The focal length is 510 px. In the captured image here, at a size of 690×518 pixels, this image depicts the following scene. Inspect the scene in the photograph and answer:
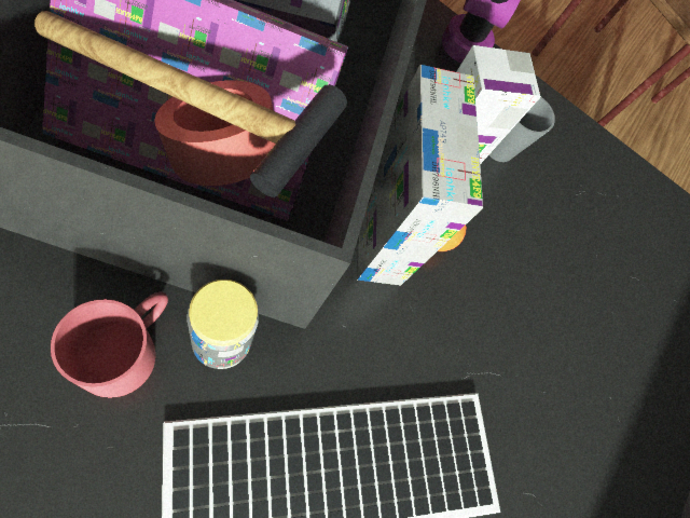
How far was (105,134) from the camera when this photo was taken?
1.867 ft

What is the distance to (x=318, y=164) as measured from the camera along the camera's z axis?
0.69 metres

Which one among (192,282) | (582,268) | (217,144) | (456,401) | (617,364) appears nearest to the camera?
(217,144)

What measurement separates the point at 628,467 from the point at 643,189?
0.43 m

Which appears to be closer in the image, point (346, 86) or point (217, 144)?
point (217, 144)

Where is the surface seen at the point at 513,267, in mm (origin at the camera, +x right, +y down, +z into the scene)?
(235, 11, 703)

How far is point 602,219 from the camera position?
0.77 m

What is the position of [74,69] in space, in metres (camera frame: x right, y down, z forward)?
(-0.287, -0.201, 0.536)

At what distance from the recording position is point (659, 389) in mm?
687

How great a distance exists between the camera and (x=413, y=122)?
49.4 centimetres

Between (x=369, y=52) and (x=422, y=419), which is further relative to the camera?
(x=369, y=52)

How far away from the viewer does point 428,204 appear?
1.478 feet

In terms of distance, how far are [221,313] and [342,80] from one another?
441 mm

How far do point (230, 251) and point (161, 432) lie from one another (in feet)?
0.72

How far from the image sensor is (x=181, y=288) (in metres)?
0.58

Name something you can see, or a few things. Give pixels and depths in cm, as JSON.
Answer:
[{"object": "jar", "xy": [222, 323], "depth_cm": 45.3}, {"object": "box", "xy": [423, 177], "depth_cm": 44.8}, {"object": "keyboard", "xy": [333, 462], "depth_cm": 53.8}]

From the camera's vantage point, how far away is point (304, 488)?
0.52m

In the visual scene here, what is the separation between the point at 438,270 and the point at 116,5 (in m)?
0.47
